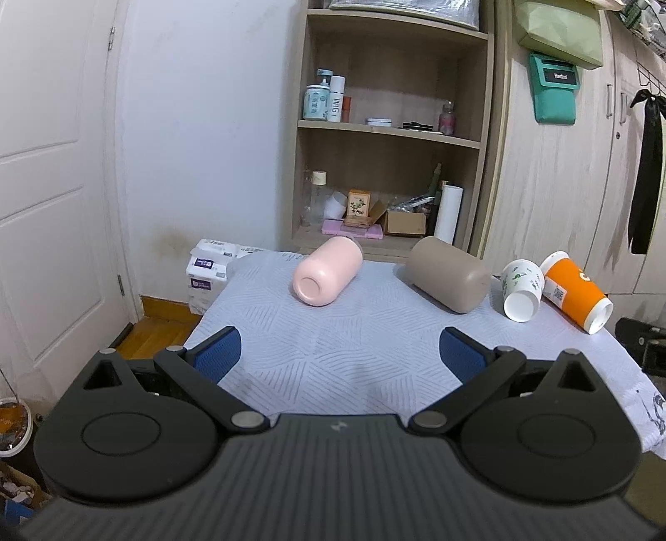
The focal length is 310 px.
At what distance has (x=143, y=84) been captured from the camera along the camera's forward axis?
950 millimetres

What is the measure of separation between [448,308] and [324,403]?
23.0 centimetres

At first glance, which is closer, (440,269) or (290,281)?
(440,269)

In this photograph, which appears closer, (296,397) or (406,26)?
(296,397)

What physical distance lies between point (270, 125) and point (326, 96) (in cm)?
39.9

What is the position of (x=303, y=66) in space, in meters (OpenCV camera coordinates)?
(-0.079, -0.473, 0.655)

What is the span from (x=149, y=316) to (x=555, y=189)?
1757 millimetres

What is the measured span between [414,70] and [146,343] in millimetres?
1554

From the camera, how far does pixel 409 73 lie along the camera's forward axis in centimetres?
85.8

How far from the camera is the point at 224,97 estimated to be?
3.234 feet

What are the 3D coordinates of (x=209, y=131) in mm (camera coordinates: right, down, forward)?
(-476, -486, 1035)

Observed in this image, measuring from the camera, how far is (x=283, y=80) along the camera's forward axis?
3.127 feet

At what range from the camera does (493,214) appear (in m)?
0.687

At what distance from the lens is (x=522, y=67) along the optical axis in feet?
1.762

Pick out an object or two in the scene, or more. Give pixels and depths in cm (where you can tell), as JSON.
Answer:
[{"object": "white door", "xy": [54, 187]}, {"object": "orange paper cup", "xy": [577, 293], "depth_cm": 36.2}, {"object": "pink cup", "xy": [327, 272], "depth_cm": 35.9}, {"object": "taupe cup", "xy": [448, 274], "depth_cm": 37.6}, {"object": "white floral paper cup", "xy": [523, 289], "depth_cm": 35.6}, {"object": "pale blue cloth", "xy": [341, 333], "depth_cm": 32.8}]

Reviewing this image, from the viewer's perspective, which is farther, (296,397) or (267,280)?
(267,280)

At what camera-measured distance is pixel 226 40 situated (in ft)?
2.938

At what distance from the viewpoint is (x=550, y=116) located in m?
0.555
